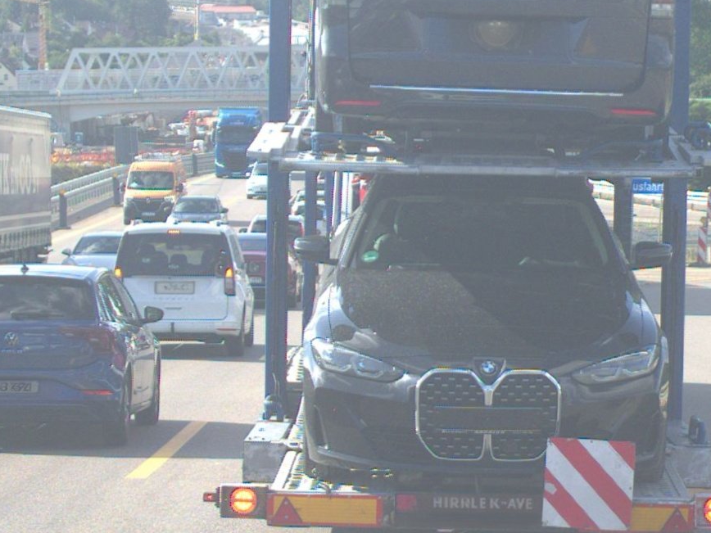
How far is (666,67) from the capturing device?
13915mm

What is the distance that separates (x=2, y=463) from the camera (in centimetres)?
2082

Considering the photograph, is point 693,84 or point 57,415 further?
point 57,415

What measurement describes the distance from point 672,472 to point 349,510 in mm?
1555

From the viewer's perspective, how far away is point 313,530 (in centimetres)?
1351

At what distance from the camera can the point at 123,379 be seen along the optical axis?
21648 millimetres

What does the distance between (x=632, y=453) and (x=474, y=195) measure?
8.29ft

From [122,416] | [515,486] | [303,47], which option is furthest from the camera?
[122,416]

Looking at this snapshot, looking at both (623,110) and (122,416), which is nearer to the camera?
(623,110)

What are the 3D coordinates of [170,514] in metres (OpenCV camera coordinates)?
(-1.11, 1.48, 16.91)

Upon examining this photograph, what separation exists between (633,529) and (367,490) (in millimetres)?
1398

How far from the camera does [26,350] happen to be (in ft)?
70.9

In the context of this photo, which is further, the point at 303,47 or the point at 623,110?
the point at 303,47

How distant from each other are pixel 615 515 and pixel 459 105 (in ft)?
7.17

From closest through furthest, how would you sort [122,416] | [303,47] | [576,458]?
[576,458] → [303,47] → [122,416]

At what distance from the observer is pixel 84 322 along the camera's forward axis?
21717 mm

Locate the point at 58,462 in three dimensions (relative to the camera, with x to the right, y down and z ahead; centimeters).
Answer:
(-220, 145, 2096)

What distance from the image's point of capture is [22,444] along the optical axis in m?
22.6

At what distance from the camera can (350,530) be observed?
1354 cm

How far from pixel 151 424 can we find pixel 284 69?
6119 mm

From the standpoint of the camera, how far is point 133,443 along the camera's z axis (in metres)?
22.0

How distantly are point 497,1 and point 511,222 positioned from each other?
1741mm

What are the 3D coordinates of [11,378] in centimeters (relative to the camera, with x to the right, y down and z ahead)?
(-262, 85, 2152)
